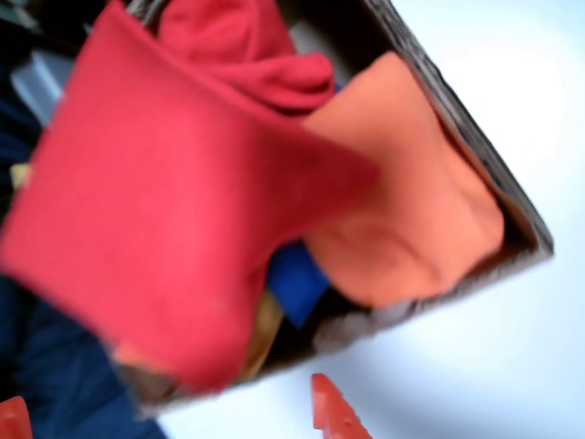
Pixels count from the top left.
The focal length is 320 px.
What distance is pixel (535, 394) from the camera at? It's 20.1 cm away.
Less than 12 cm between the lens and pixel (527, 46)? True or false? false
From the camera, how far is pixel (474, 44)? It's about 17.0 cm away.
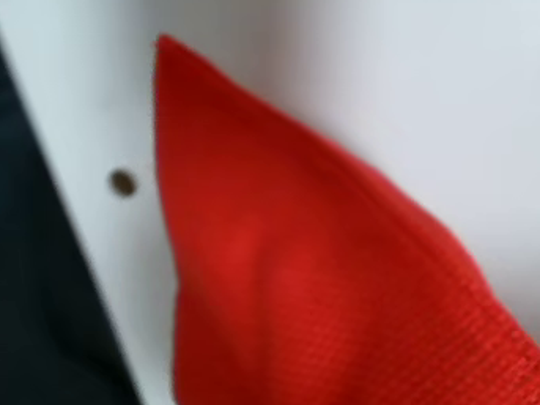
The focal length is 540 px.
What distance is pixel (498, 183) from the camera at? It's 14.9 cm away.
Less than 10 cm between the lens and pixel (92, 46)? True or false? false
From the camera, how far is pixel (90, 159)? It's about 17.9 cm away.
